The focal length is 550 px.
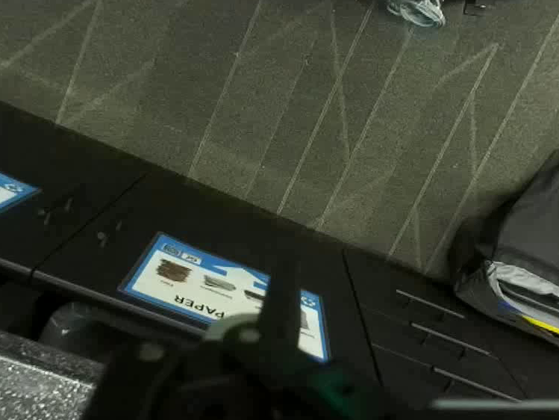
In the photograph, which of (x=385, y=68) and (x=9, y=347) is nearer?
(x=9, y=347)

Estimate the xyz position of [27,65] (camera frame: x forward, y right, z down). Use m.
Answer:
(1.272, -0.546, -0.317)

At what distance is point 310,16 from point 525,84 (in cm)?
54.1

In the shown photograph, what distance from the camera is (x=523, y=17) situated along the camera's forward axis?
1.223 metres

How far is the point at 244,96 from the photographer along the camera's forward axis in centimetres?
128.2

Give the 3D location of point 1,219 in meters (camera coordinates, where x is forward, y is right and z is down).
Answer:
(0.758, -0.355, 0.012)

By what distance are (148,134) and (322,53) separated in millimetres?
444

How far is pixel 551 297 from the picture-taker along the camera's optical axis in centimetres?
118.3

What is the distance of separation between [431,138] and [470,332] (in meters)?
0.488

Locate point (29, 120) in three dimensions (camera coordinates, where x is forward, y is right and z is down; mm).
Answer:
(1212, -515, -187)

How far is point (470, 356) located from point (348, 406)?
0.935m

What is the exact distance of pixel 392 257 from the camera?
1.370 meters

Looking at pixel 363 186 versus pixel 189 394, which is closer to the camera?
pixel 189 394

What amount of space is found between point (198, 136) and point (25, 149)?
381 millimetres

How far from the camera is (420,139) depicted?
130.2 cm

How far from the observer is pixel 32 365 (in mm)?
501

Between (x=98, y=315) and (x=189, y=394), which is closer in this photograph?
(x=189, y=394)

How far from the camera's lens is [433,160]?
131.4 cm

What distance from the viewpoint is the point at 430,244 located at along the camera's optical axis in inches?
53.66

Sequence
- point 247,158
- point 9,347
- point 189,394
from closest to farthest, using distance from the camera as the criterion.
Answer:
point 189,394, point 9,347, point 247,158

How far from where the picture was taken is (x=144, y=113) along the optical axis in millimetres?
1294

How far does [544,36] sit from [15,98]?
1219mm

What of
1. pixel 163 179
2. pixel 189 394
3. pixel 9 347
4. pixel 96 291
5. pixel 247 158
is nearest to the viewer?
pixel 189 394
